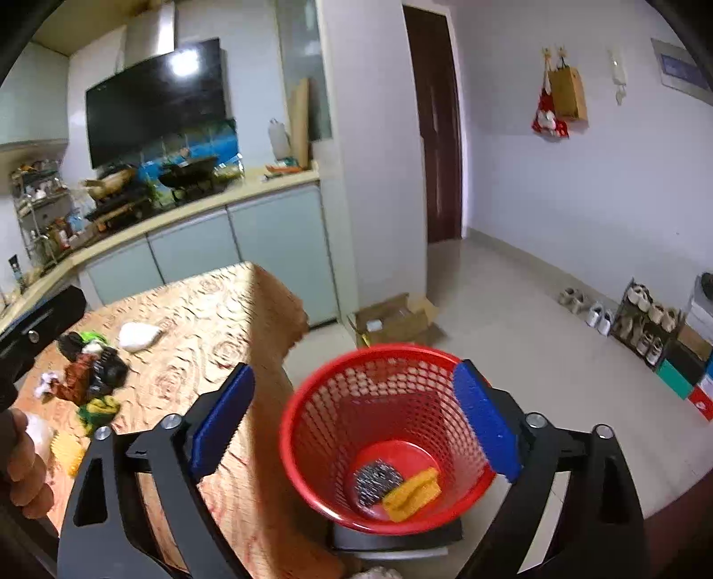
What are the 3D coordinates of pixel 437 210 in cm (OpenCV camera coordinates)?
(67.5, -66.6, 208.1)

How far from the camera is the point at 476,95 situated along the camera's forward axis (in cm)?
152.2

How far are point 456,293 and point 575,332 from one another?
0.76m

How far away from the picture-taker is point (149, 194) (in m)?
1.17

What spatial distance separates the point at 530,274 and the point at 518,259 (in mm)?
206

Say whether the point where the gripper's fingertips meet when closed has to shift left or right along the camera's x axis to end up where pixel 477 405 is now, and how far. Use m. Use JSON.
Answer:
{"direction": "right", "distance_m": 0.043}

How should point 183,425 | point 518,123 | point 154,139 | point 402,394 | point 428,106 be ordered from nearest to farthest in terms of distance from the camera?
point 183,425 < point 402,394 < point 154,139 < point 518,123 < point 428,106

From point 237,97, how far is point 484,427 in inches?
66.93

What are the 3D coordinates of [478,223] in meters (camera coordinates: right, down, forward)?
(1.051, -0.583, 2.099)

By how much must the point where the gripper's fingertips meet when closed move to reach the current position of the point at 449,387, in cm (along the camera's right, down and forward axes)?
(10.6, 7.0, 15.4)

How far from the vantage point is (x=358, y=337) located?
1.07 meters

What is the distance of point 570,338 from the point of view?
1.07 metres

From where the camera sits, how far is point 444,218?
2142 mm

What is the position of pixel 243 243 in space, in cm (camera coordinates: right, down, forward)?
(-44.7, -20.0, 103.5)

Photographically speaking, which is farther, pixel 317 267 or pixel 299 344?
pixel 299 344

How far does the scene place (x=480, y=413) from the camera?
0.08 meters

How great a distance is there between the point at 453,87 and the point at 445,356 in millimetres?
2217

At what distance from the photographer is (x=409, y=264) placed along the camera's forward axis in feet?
3.54

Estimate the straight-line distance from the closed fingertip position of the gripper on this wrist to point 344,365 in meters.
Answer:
0.17

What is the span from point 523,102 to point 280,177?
1.61 m

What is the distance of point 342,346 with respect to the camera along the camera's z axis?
1298 mm

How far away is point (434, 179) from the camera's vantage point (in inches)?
76.28

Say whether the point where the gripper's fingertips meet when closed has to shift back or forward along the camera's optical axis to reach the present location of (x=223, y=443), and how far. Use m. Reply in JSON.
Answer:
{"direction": "back", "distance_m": 0.055}

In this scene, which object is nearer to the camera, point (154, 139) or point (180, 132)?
point (154, 139)

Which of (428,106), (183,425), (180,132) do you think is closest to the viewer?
(183,425)

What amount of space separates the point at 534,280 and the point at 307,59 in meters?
1.79
